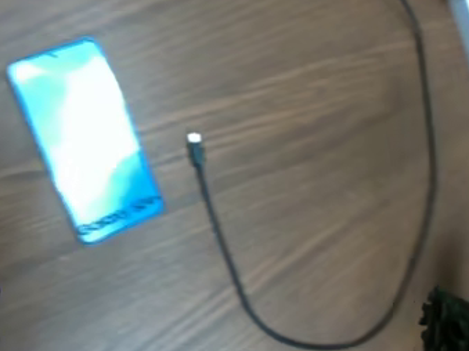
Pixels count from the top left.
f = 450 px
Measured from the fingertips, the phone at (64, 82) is 12.1 inches away.
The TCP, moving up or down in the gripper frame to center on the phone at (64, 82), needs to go 1.4 inches down.
